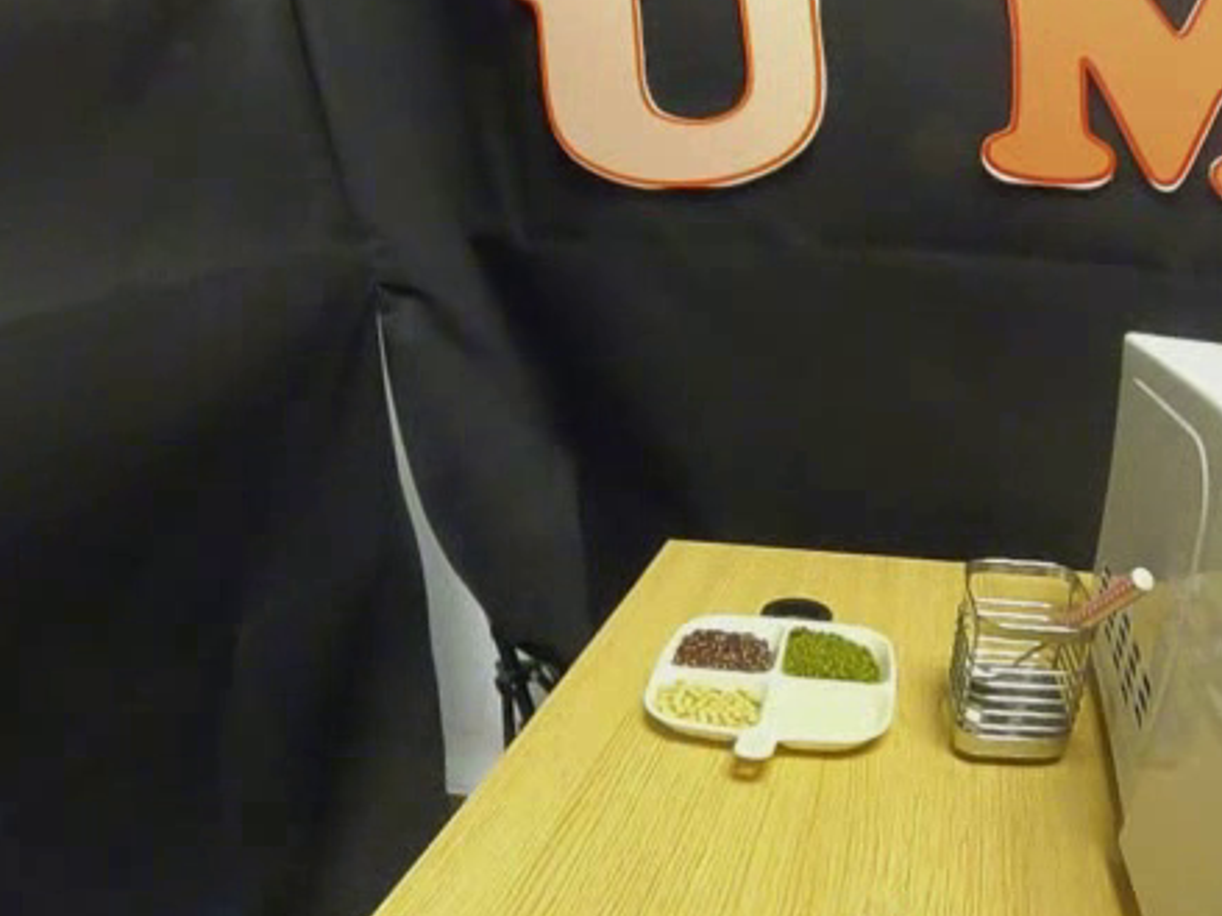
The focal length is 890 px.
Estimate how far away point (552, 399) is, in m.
0.974
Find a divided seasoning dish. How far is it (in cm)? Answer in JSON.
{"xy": [741, 700], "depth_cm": 52.9}
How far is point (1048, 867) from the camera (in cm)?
38.2
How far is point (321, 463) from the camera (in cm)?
85.6
